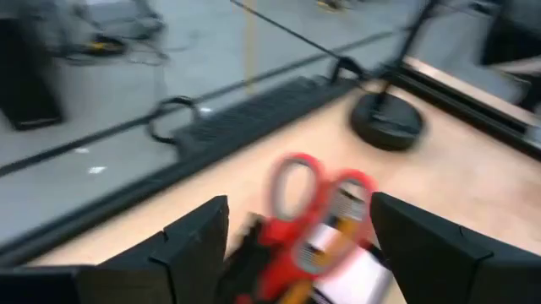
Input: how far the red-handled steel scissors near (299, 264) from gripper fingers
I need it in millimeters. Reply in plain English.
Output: The separation between the fingertips and the red-handled steel scissors near (299, 264) measures 74 millimeters.
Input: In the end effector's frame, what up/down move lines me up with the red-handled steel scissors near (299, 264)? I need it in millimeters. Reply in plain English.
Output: The TCP, moving up or down in the gripper's own frame to center on the red-handled steel scissors near (299, 264), needs to go 64 millimeters down.
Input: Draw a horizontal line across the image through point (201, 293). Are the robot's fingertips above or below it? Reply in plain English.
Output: The robot's fingertips appear above point (201, 293) in the image.
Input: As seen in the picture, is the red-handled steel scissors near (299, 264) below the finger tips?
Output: Yes.
